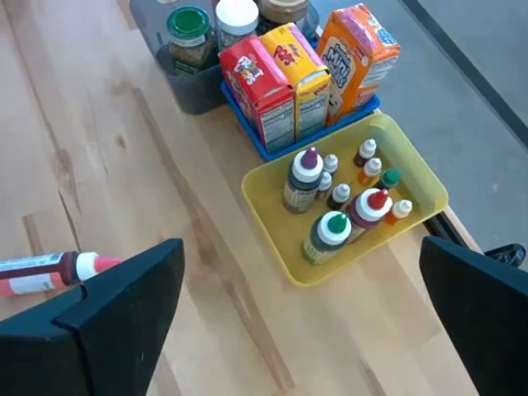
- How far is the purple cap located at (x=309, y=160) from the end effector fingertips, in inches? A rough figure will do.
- The fingertips are 9 in from the purple cap located at (x=309, y=160).
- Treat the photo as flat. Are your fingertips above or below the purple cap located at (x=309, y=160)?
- The fingertips appear below the purple cap located at (x=309, y=160) in the photo.
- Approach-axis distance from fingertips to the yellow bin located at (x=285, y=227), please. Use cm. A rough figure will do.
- The yellow bin located at (x=285, y=227) is 28 cm ahead.
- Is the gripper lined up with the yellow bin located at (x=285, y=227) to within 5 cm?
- Nope.
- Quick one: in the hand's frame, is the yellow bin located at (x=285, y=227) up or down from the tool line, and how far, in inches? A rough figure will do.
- In the tool frame, the vertical correction needed to align with the yellow bin located at (x=285, y=227) is 5 in down.
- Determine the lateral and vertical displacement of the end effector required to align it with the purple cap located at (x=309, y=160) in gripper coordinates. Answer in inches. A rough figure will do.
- The sideways and vertical offset from the gripper's axis to the purple cap located at (x=309, y=160) is 1 in right and 1 in down.
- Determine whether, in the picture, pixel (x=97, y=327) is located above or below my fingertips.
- In the picture, pixel (x=97, y=327) is below the fingertips.
